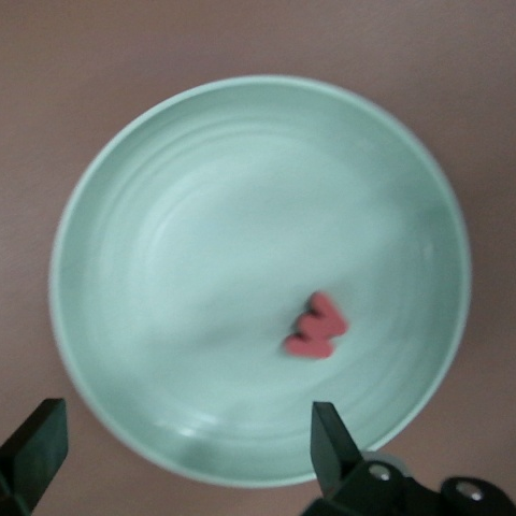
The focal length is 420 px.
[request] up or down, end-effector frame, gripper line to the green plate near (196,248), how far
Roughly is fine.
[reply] Up: 59 mm
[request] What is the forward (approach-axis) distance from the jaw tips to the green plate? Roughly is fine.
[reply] 58 mm
